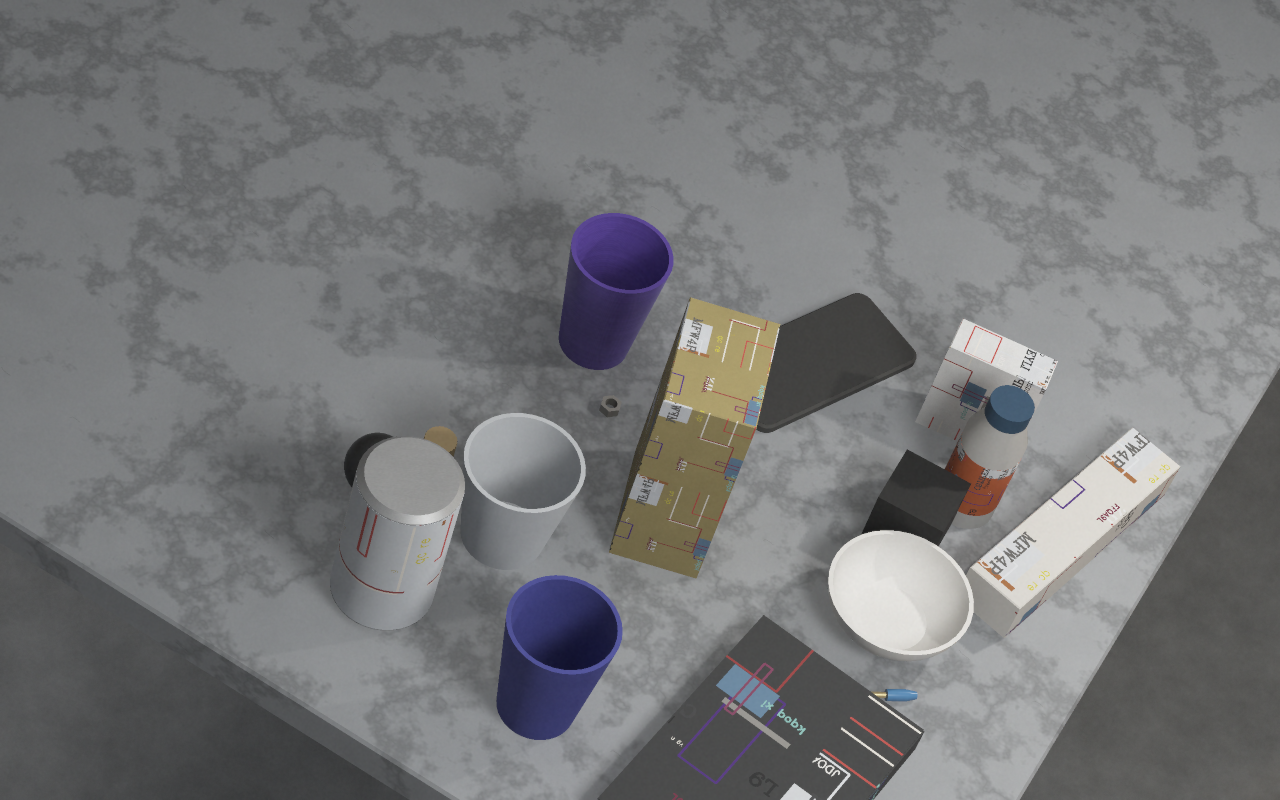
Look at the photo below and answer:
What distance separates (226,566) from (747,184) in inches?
20.37

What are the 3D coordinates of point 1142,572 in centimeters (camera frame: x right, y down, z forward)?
(33.8, 11.6, 220.8)

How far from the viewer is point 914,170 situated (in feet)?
7.86

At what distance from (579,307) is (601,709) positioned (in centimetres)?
28.1

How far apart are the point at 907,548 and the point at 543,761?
0.30m

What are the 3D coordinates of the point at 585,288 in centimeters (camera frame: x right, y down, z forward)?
(-3.6, -7.3, 214.6)

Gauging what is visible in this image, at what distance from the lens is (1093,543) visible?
2.17 metres

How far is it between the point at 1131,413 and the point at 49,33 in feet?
2.63

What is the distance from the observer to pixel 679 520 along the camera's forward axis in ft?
6.83

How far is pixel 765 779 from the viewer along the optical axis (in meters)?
2.01

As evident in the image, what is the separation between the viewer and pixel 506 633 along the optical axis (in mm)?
1962

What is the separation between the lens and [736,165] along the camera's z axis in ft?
7.74

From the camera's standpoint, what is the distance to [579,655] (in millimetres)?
2023

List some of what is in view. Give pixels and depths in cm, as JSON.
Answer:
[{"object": "cup", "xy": [611, 287], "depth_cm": 213.6}, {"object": "phone", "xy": [830, 359], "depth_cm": 225.4}]

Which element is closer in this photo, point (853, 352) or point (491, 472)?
point (491, 472)

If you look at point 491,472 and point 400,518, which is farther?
point 491,472

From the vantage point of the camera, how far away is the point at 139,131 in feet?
7.40
